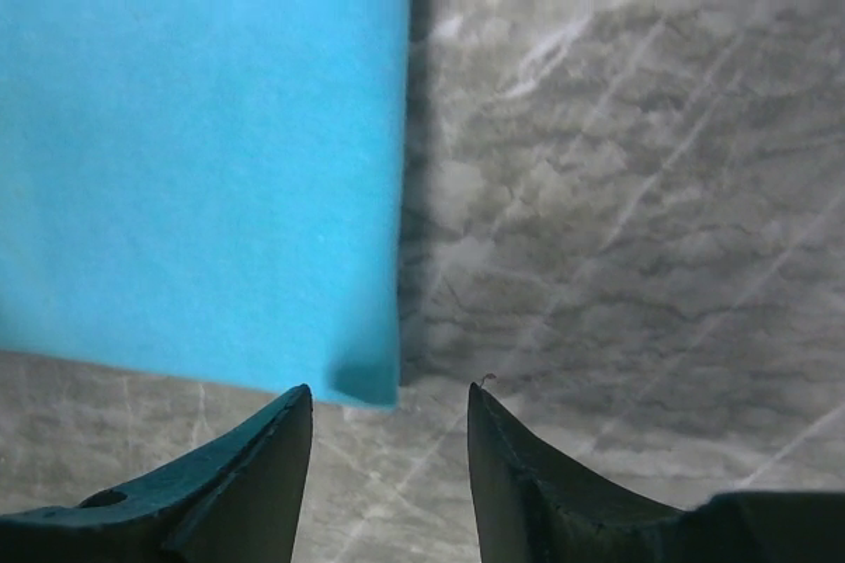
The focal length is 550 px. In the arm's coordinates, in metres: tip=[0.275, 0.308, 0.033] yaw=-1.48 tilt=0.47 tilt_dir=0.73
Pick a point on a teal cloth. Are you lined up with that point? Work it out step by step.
Teal cloth: pixel (176, 171)
Going straight down, the gripper lands at: (399, 381)
Offset right in the image ≈ -0.056 m
Offset up in the image ≈ 0.058 m
Image right, in the arm's axes = (cos(yaw), sin(yaw)) = (cos(-1.48), sin(-1.48)) = (0.091, -0.996)
Image up, in the arm's axes = (-sin(yaw), cos(yaw)) = (0.996, 0.091)
Move = offset right × image right + offset up × image up = -0.056 × (0.091, -0.996) + 0.058 × (0.996, 0.091) = (0.053, 0.061) m
Target = tip + move = (0.275, 0.308) + (0.053, 0.061) = (0.328, 0.369) m
Distance to move = √(0.053² + 0.061²) = 0.081 m
Lined up (within 0.02 m)? 0.081 ≥ 0.02, so no
